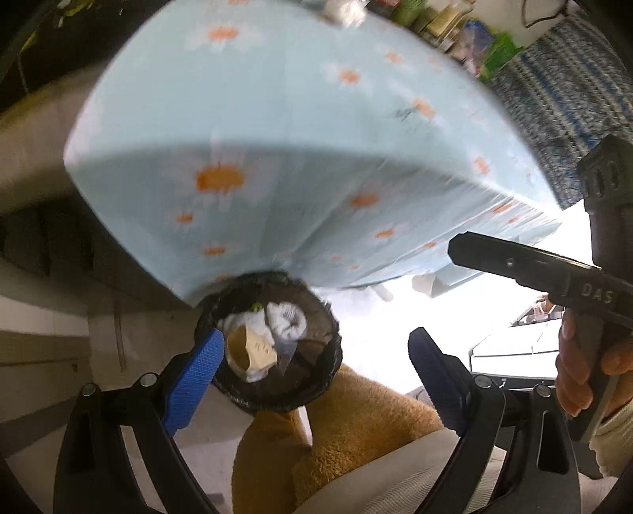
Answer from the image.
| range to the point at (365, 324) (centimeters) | 108.1 |
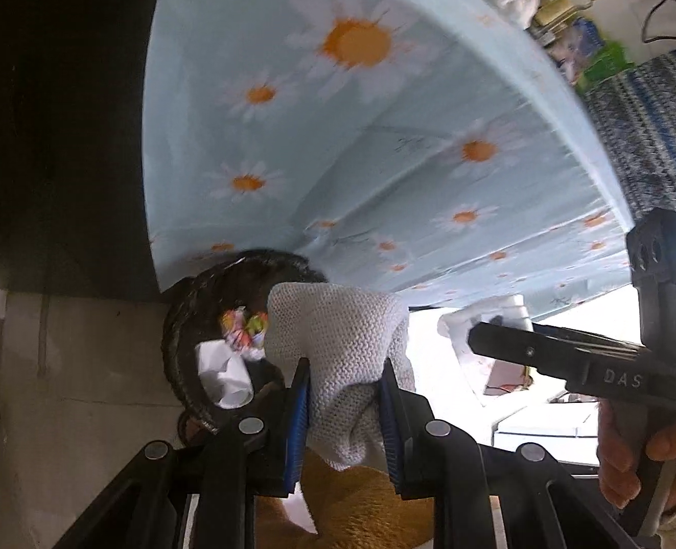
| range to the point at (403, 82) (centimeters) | 12.4 |
